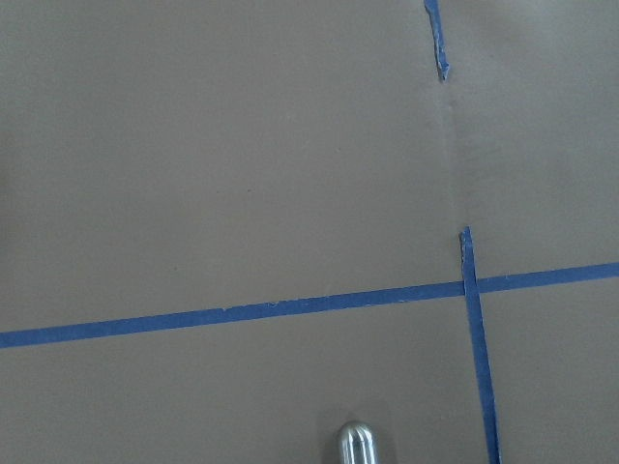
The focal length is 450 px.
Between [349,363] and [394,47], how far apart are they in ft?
0.734

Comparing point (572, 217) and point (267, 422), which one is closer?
point (267, 422)

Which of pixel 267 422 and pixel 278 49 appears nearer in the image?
pixel 267 422

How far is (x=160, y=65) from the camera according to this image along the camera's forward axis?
1.026 ft

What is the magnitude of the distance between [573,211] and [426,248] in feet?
0.359

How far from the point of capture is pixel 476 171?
0.316m

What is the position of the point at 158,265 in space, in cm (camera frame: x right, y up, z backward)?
(-10.1, -2.0, -29.8)

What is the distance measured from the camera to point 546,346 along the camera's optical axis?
306 millimetres

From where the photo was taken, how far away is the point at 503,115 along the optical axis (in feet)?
1.055

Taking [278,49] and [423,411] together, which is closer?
[423,411]

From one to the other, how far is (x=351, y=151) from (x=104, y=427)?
9.55 inches

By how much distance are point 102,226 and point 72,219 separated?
2.0 cm

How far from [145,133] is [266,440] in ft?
0.718

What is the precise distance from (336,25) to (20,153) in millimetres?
234

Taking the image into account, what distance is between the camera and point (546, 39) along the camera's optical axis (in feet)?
1.082

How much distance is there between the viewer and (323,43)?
0.321 metres

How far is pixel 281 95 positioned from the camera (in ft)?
1.033

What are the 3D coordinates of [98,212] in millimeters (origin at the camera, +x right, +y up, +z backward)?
(-141, 15, -300)

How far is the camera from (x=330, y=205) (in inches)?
12.13

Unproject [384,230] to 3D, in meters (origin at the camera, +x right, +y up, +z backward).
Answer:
(0.051, 0.003, -0.308)

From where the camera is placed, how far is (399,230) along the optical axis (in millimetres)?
309
